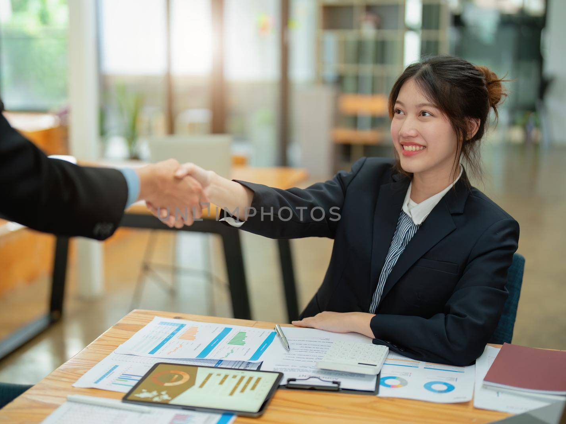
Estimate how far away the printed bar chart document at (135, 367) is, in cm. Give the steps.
Edge pixels: (73, 386), (261, 362)
Actual span: about 40.0 cm
Span in the image = sqrt((261 - 73)^2 + (386 - 362)^2) = 190 px
Focal length: about 610 px
Depth = focal length * actual span / span in the image = 610 * 40.0 / 190 = 128.4 cm
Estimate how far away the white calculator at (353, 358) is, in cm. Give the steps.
Edge pixels: (317, 367), (388, 348)
Actual span: about 15.6 cm
Span in the image = sqrt((388 - 317)^2 + (367 - 348)^2) = 73 px
Depth = focal length * actual span / span in the image = 610 * 15.6 / 73 = 130.4 cm
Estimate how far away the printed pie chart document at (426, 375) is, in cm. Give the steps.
Edge pixels: (380, 372), (474, 384)
Actual span: about 19.5 cm
Span in the image = sqrt((474 - 380)^2 + (384 - 372)^2) = 95 px
Depth = focal length * actual span / span in the image = 610 * 19.5 / 95 = 125.2 cm
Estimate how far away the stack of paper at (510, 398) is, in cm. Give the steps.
Edge pixels: (473, 403), (549, 403)
Actual span: about 14.3 cm
Span in the image = 549 - 473 = 76 px
Depth = focal length * actual span / span in the image = 610 * 14.3 / 76 = 114.8 cm
